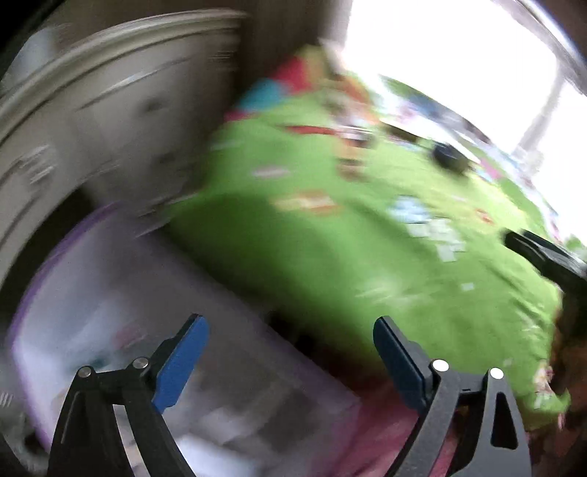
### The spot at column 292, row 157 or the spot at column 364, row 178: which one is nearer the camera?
the spot at column 292, row 157

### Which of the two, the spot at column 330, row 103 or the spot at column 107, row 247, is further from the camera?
the spot at column 330, row 103

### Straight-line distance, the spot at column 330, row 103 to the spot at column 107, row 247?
37 cm

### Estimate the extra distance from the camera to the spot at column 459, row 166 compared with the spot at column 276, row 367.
12 cm

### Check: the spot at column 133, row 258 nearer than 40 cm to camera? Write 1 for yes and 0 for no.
1

